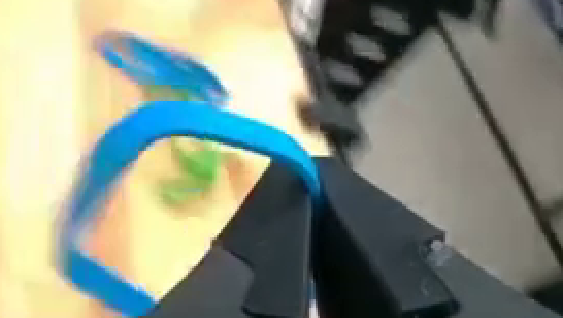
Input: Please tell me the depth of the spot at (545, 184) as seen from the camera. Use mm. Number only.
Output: 2388
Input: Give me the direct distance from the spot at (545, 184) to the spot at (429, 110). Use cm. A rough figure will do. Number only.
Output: 50
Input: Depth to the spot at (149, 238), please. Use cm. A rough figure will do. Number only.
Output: 35
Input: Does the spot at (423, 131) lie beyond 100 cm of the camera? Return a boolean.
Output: true
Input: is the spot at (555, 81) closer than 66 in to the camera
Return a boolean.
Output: false
